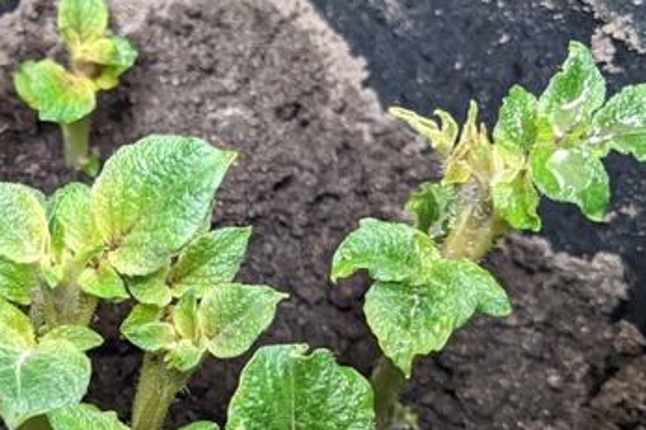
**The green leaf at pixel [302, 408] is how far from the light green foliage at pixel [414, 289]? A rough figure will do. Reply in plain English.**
Straight line: 5 cm.

